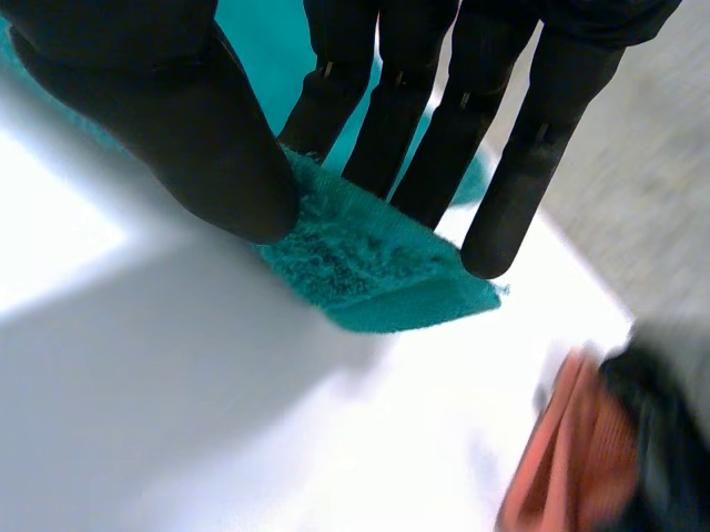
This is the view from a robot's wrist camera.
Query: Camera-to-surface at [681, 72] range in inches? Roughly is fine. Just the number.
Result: 16
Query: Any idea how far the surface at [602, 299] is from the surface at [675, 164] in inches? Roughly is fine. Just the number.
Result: 6
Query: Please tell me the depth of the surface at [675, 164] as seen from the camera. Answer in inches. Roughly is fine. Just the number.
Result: 18
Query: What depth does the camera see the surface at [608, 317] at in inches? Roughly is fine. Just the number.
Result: 19
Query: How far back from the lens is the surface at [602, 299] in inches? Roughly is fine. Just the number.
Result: 19
